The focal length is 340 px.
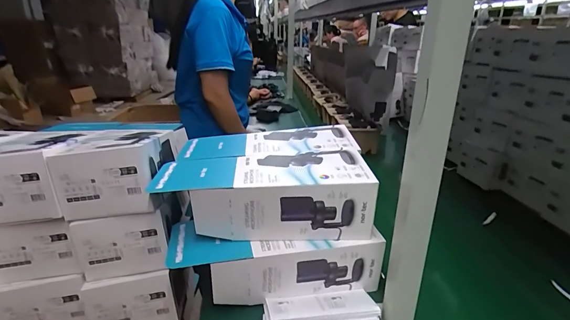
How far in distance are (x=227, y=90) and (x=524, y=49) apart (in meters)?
0.822

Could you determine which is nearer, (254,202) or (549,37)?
(254,202)

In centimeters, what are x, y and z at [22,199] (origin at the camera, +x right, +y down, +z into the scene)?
(-42.2, 6.3, 55.2)

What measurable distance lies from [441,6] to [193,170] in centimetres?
44.8

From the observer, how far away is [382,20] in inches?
94.41

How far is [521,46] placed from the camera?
36.25 inches

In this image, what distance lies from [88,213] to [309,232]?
372 mm

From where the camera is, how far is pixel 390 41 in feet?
6.507

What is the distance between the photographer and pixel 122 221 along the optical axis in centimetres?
58.5

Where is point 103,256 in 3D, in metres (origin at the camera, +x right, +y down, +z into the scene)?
(-0.315, 0.167, 0.597)

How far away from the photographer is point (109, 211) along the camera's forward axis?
57.9cm

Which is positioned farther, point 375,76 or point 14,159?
point 375,76

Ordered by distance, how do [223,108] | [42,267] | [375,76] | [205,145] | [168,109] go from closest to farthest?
1. [42,267]
2. [205,145]
3. [223,108]
4. [375,76]
5. [168,109]

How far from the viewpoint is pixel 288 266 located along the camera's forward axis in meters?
0.574

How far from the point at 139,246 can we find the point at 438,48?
0.553m

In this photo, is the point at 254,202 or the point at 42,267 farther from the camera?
the point at 42,267

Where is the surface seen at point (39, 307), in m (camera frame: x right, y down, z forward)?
(-0.435, 0.262, 0.610)

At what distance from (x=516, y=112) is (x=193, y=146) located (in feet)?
2.826

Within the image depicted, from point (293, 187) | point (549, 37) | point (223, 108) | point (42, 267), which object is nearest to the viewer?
point (293, 187)

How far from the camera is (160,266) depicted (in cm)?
61.6

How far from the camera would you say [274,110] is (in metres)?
1.884

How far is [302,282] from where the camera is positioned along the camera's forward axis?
1.960ft

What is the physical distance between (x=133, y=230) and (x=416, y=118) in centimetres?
48.7
